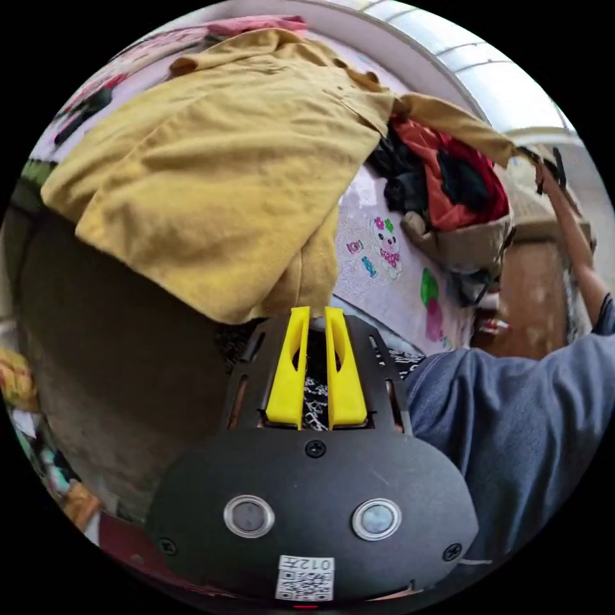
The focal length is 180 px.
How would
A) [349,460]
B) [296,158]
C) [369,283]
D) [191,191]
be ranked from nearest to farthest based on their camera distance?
1. [349,460]
2. [191,191]
3. [296,158]
4. [369,283]

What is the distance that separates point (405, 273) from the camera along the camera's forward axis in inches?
15.37

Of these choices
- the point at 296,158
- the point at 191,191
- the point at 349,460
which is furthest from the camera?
the point at 296,158

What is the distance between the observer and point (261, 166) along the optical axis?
192 millimetres

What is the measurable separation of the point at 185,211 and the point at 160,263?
0.225ft

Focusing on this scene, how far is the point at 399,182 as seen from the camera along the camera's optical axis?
1.116 feet

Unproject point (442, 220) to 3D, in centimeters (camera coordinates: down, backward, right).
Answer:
(-24.6, -36.8, 35.4)

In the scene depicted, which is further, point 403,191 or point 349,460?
point 403,191

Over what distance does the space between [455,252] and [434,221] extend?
0.369 ft

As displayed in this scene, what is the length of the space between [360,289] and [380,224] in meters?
0.163

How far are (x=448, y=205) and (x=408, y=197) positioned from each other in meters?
0.126

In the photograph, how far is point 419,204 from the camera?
38.3 centimetres

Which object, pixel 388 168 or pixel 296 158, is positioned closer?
pixel 296 158

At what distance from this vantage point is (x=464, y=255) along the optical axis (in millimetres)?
391

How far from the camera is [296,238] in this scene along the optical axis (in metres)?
0.225

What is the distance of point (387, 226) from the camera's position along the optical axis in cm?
35.6

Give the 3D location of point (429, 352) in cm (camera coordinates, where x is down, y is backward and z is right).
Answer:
(12.1, -46.7, 36.1)

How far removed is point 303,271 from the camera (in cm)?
23.5

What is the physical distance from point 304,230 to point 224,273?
0.118 m

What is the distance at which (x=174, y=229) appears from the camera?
158 mm

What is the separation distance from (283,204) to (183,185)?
0.437 ft

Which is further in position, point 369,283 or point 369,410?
point 369,283

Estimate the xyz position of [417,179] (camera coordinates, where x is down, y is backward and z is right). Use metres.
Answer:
(-0.353, -0.352, 0.286)
